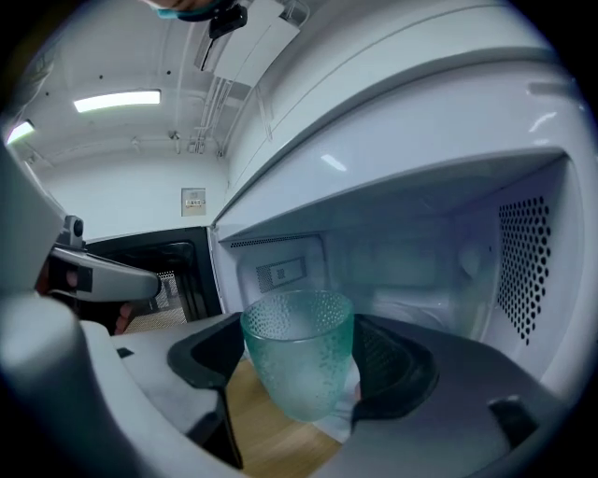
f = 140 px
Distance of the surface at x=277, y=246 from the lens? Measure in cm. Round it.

30

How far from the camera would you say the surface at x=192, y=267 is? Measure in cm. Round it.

18

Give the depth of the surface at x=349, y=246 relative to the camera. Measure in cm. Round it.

34

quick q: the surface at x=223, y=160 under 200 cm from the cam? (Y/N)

N.

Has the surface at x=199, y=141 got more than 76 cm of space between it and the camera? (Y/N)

Y.

